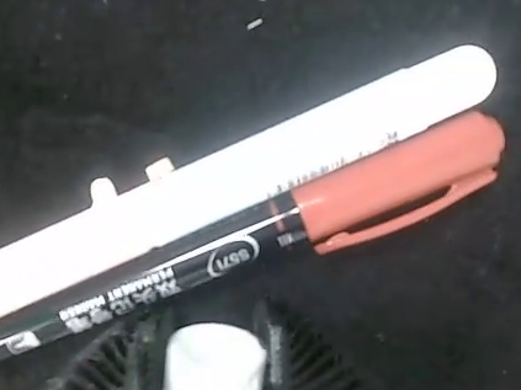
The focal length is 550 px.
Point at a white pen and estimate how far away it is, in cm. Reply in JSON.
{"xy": [410, 100], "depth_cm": 10.7}
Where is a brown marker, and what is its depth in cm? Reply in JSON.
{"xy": [445, 164], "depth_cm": 10.8}
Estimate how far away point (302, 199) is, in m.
0.111
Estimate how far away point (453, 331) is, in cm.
12.6
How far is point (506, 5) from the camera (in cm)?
10.6
